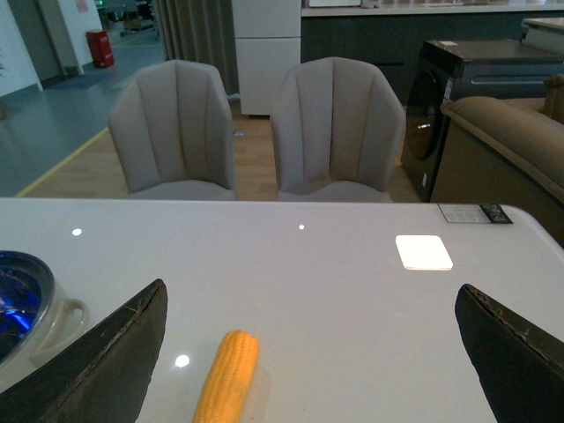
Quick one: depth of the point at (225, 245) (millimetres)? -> 679
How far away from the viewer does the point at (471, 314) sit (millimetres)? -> 93
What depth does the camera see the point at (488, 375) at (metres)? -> 0.087
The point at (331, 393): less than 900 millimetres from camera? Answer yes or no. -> yes
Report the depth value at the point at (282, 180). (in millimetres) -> 1333
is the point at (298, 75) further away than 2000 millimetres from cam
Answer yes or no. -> no
